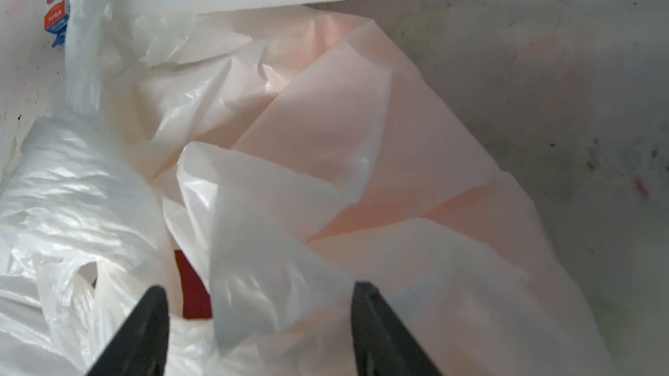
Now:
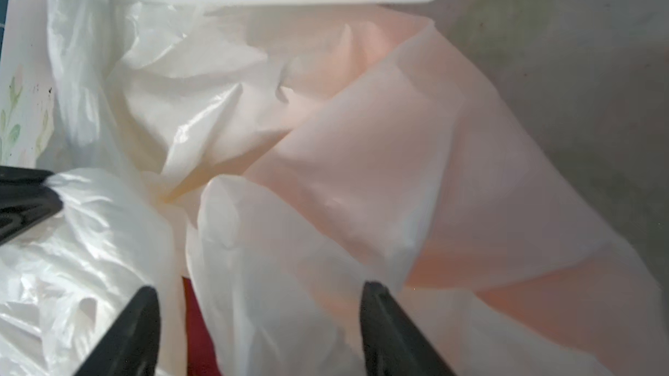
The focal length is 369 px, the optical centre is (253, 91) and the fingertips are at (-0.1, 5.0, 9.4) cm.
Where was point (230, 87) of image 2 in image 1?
[220, 64]
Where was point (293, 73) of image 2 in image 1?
[272, 53]
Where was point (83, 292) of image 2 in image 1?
[85, 255]
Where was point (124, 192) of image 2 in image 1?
[119, 167]
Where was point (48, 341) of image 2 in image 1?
[47, 302]
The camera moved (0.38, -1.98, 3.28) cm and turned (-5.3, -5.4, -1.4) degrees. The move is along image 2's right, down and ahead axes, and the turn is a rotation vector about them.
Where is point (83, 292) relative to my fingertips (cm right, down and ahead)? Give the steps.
Match in image 1: (85, 255)
Lens distortion: small
With the camera's turn undone = (85, 255) rotated by (5.3, 5.4, 1.4) degrees = (127, 207)
Shift in y = 207 - 292 = -85 px
Pixels from centre = 207 - 91 = 116 px
Depth = (focal length * move down - pixels from centre * move ahead) / shift = (369 * (-1.98) - 116 * 3.28) / (-85) = (-730.62 - 380.48) / (-85) = -1111.1 / (-85) = 13.1 cm
Right of the camera ≈ -6.1 cm
Down from the camera ≈ 6.7 cm
Offset = (right, down, depth) - fingertips = (-6.1, 6.7, 13.1) - (-0.1, 5.0, 9.4) = (-6.0, 1.7, 3.7) cm
Between the fingers? no
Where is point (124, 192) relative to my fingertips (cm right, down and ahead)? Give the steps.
Match in image 1: (119, 167)
Lens distortion: small
With the camera's turn undone = (119, 167) rotated by (5.3, 5.4, 1.4) degrees = (157, 128)
Shift in y = 128 - 192 = -64 px
Pixels from centre = 128 - 91 = 37 px
Depth = (focal length * move down - pixels from centre * move ahead) / shift = (369 * (-1.98) - 37 * 3.28) / (-64) = (-730.62 - 121.36) / (-64) = -851.98 / (-64) = 13.3 cm
Right of the camera ≈ -4.7 cm
Down from the camera ≈ 3.4 cm
Offset = (right, down, depth) - fingertips = (-4.7, 3.4, 13.3) - (-0.1, 5.0, 9.4) = (-4.6, -1.6, 3.9) cm
Between the fingers? no
